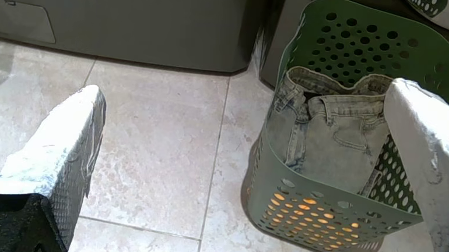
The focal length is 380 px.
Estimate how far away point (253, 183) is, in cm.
66.1
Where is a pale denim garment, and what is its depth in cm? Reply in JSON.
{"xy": [328, 130], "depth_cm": 71.7}
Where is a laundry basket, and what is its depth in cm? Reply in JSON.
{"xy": [354, 41], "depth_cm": 75.4}
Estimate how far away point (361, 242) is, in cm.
62.0
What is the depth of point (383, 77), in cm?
78.1
